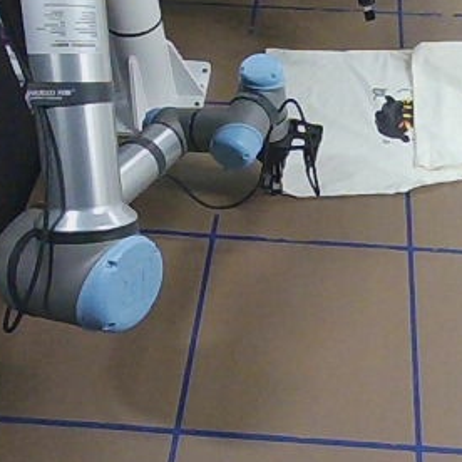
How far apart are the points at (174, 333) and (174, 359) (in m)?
0.050
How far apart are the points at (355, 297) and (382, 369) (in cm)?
15.3
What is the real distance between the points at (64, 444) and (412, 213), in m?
0.788
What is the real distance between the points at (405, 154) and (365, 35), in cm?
44.4
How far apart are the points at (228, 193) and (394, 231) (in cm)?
35.9
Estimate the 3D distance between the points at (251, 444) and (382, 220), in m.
0.529
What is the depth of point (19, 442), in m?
1.010
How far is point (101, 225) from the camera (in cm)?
68.1
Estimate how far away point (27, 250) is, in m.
0.721
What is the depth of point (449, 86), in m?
1.506
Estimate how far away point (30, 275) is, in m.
0.708
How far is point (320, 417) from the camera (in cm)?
103.4
